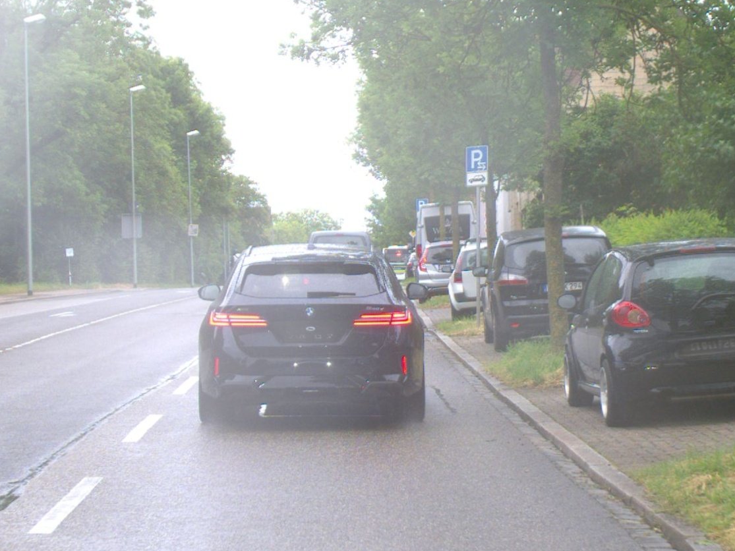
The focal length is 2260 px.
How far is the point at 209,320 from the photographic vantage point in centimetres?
1770

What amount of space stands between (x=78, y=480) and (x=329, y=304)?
11.2 ft

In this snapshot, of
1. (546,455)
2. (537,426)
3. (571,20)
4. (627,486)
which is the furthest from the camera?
(571,20)

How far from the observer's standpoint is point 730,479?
13.2 meters

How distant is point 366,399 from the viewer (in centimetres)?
1778

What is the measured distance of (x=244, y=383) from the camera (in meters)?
17.8

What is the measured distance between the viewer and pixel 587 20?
25073 millimetres

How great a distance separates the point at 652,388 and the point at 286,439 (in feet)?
9.50

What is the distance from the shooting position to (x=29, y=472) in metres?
15.3

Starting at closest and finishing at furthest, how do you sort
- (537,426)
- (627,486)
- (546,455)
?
(627,486), (546,455), (537,426)

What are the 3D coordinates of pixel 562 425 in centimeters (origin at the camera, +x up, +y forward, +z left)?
(-119, 1818, -156)

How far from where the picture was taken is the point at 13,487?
14.3 m

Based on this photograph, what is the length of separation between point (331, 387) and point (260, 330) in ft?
2.34

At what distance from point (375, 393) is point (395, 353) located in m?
0.35

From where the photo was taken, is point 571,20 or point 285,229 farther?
point 571,20

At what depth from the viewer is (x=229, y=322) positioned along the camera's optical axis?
1780cm

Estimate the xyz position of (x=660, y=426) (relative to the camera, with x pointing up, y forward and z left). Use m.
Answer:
(-1.21, 18.16, -2.35)

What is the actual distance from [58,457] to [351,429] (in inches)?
102

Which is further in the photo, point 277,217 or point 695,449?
point 277,217

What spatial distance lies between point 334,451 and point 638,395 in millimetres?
2432

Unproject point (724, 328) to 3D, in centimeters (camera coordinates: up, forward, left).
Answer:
(-41, 1766, -278)

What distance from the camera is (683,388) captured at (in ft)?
58.4

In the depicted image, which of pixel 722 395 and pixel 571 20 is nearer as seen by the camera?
pixel 722 395
